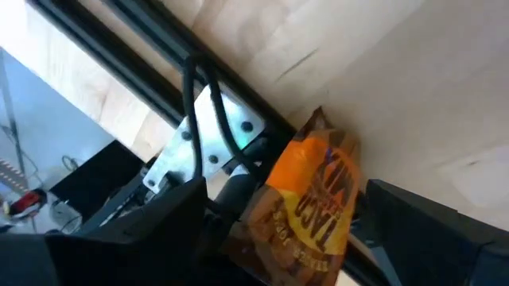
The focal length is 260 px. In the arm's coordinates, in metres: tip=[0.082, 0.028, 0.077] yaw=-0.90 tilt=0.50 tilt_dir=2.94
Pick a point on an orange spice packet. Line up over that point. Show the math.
Orange spice packet: at (306, 202)
Going straight down, the gripper lands at: (323, 95)
Offset right in the image ≈ 0.009 m (measured in the arm's xy plane; from this camera angle, the point appears left of the landing spot)
Offset up in the image ≈ -0.027 m
Image right, in the arm's axes = (cos(yaw), sin(yaw)) = (cos(-0.90), sin(-0.90)) = (0.622, -0.783)
Image up, in the arm's axes = (-sin(yaw), cos(yaw)) = (0.783, 0.622)
Move = offset right × image right + offset up × image up = 0.009 × (0.622, -0.783) + (-0.027) × (0.783, 0.622) = (-0.016, -0.024) m
Goal = tip + move = (0.082, 0.028) + (-0.016, -0.024) = (0.066, 0.004) m
Distance to move = √((-0.016)² + (-0.024)²) = 0.029 m
Lined up to begin with (within 0.02 m)? 0.029 ≥ 0.02, so no
